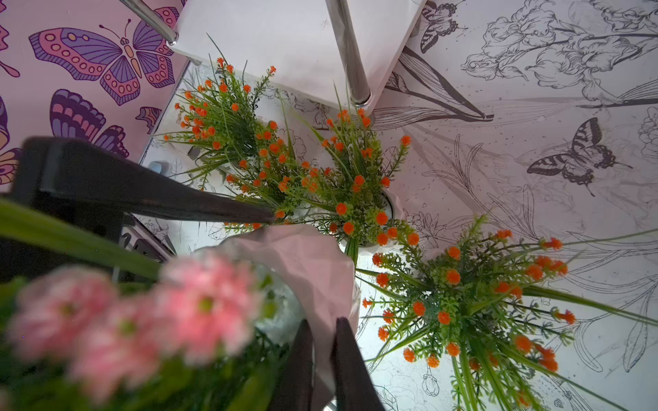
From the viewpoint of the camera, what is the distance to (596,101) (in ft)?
0.912

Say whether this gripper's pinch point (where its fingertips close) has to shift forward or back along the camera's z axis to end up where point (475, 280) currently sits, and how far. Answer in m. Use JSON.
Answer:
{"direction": "forward", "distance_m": 0.074}

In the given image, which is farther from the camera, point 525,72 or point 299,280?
point 525,72

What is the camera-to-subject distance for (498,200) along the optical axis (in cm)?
29.5

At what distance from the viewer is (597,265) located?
0.252 metres

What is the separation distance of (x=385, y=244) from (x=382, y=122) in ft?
0.822

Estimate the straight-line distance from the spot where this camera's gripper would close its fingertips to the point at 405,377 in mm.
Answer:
278

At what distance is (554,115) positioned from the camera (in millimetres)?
290

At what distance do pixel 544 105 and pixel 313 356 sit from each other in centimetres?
39.5

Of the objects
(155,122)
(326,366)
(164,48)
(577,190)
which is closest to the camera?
(326,366)

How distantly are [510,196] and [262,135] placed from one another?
1.020 feet

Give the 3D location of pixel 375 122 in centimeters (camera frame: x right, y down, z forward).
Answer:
(8.6, -12.0, 37.4)

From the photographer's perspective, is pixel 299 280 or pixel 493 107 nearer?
pixel 299 280

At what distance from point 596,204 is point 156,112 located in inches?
34.71

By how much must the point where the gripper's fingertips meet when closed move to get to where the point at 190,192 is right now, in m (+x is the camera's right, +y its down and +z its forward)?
(-0.058, -0.054, 0.006)

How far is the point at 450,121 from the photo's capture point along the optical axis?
33.3cm

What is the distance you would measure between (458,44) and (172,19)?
664 millimetres

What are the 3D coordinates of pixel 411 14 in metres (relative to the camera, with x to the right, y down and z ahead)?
(0.121, -0.238, 0.314)

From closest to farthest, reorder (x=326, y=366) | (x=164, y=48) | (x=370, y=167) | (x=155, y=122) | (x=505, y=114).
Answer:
1. (x=326, y=366)
2. (x=370, y=167)
3. (x=505, y=114)
4. (x=164, y=48)
5. (x=155, y=122)

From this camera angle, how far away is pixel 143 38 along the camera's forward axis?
1.808 feet

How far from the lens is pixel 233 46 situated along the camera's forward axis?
1.412 ft

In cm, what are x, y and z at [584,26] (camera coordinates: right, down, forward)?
(33.7, -20.9, 29.6)

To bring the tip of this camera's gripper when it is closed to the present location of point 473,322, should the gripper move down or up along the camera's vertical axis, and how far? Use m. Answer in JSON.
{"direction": "down", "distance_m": 0.030}

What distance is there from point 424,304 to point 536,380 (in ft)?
0.673

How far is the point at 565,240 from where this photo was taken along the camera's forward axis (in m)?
0.265

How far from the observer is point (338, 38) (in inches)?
9.15

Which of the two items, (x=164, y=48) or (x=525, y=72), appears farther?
(x=164, y=48)
